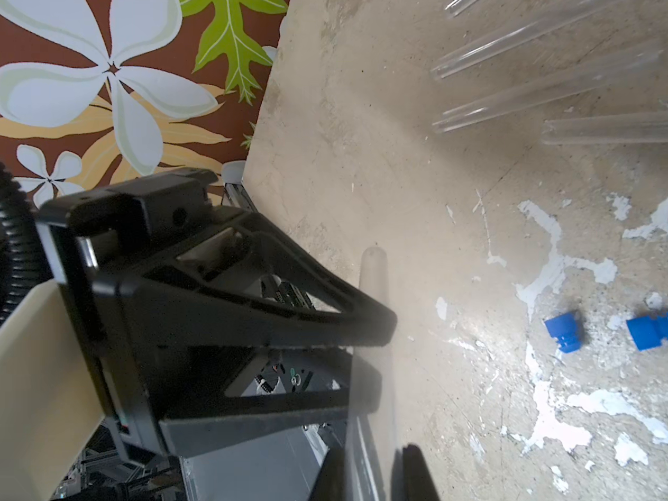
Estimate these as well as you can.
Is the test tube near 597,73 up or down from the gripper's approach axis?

The gripper should go up.

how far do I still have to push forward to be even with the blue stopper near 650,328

0.086 metres.

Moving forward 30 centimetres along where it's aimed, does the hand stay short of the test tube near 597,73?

No

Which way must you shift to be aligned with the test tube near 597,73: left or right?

From what I can see, right.

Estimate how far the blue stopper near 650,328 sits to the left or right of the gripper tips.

Best guess: 0.141 metres to the right.

